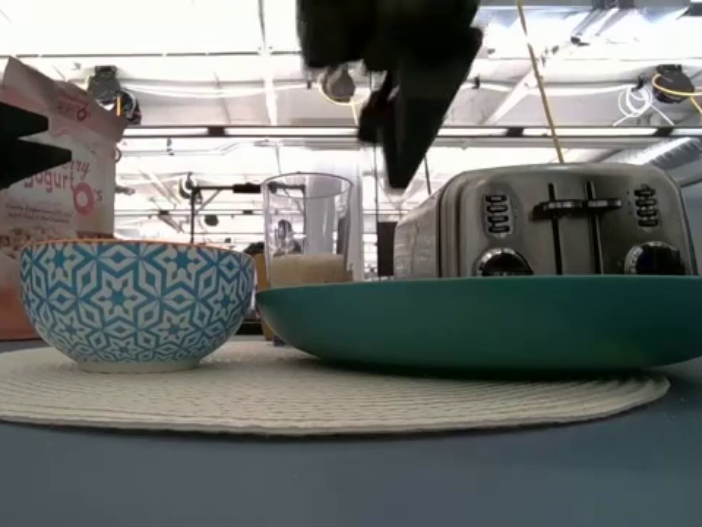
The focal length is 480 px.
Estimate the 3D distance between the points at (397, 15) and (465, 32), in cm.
4.0
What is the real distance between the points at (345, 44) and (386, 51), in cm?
5.7
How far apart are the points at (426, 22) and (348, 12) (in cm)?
6.1
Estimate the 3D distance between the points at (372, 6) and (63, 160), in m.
0.323
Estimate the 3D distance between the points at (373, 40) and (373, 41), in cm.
0.1
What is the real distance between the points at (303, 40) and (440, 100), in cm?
11.7
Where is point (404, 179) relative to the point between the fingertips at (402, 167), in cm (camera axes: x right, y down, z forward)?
0.6, 0.4, 2.0
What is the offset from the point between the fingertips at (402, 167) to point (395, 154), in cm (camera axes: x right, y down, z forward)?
0.2, -1.4, 2.7
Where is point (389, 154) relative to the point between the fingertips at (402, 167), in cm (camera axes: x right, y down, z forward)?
-0.2, -1.4, 2.7
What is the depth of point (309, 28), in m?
0.310
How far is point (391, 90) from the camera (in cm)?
34.8
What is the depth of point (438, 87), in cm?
26.9
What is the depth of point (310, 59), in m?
0.344
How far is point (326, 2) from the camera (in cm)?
30.3
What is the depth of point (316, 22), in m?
0.309
